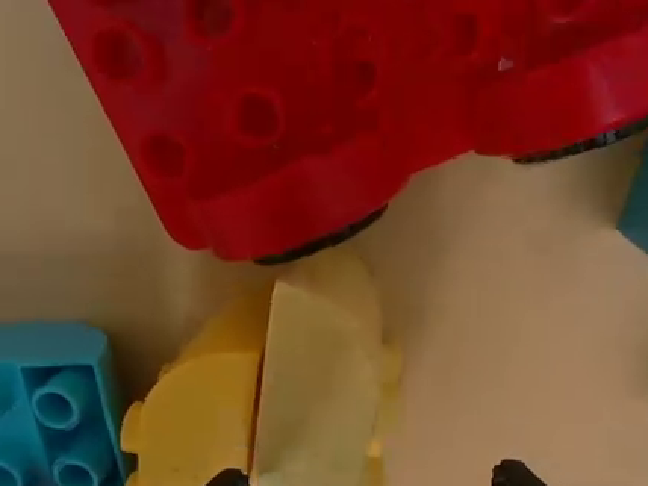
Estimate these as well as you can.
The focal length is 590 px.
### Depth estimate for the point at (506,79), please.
The z-distance from the camera to the point at (506,79) is 8.5 centimeters.

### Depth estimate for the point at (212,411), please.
The z-distance from the camera to the point at (212,411) is 10.4 centimeters.

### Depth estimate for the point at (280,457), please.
The z-distance from the camera to the point at (280,457) is 10.2 centimeters.

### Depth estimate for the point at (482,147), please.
The z-distance from the camera to the point at (482,147) is 9.2 centimeters.

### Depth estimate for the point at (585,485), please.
The z-distance from the camera to the point at (585,485) is 13.4 centimeters.

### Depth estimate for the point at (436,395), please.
The z-distance from the camera to the point at (436,395) is 13.2 centimeters.

